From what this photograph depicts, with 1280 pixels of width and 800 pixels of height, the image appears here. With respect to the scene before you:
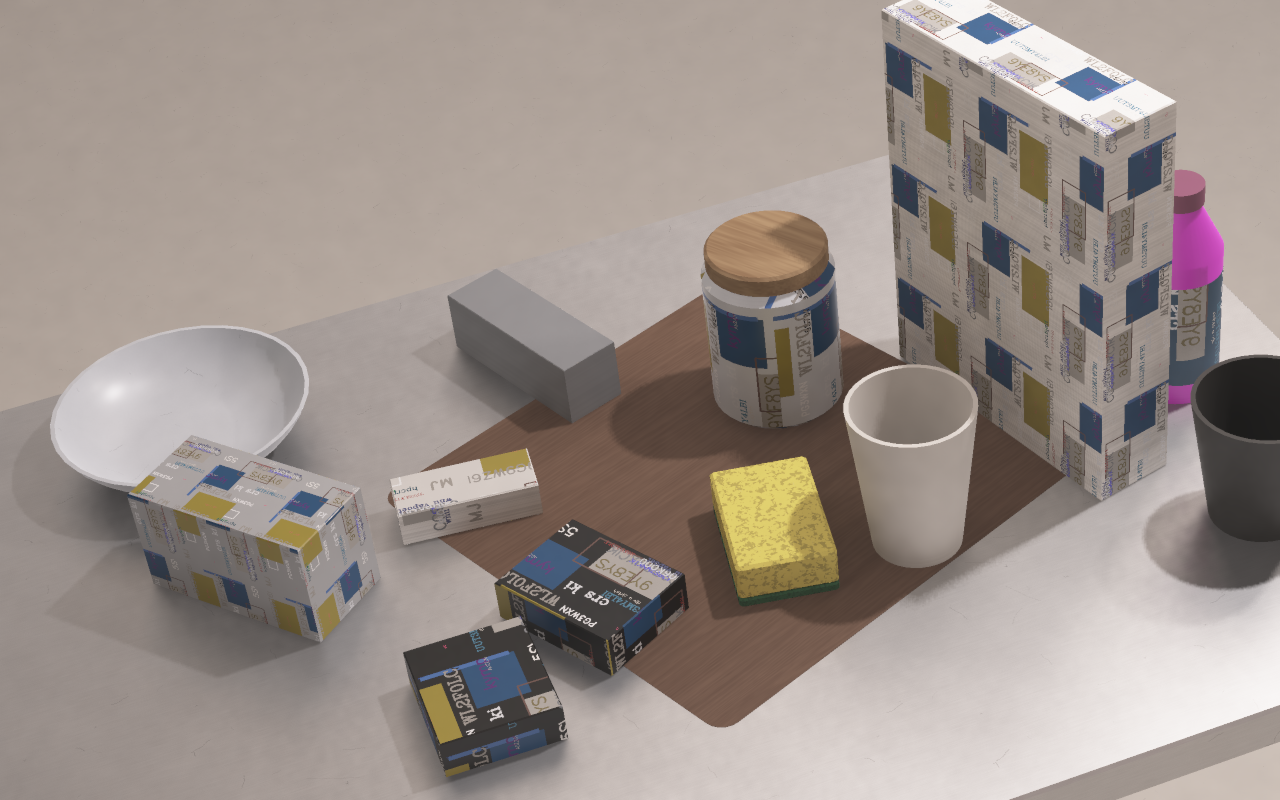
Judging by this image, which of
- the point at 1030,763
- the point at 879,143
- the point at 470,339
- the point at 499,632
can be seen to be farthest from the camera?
the point at 879,143

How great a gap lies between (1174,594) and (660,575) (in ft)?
1.00

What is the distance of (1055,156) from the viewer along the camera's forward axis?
143.4 centimetres

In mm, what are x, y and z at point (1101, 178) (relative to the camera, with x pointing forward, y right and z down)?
(1405, 259, -125)

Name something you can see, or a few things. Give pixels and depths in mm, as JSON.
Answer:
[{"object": "box", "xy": [466, 496], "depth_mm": 1579}]

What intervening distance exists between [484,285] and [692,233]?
18.4 centimetres

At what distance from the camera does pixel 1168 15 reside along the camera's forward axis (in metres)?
3.50

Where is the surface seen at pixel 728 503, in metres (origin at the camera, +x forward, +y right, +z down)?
(1.536, 0.054, 0.064)

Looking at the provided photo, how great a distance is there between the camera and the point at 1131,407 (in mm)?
1520

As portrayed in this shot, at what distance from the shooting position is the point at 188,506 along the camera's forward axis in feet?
4.99

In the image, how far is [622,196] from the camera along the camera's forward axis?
10.770 ft

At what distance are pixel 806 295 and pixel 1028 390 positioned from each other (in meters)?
0.15

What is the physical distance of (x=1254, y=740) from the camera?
1.40 metres

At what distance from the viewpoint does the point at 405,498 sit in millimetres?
1584

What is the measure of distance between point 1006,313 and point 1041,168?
0.13m

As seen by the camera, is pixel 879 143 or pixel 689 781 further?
pixel 879 143

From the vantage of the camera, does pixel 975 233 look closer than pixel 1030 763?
No

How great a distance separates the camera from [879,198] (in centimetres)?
184.1
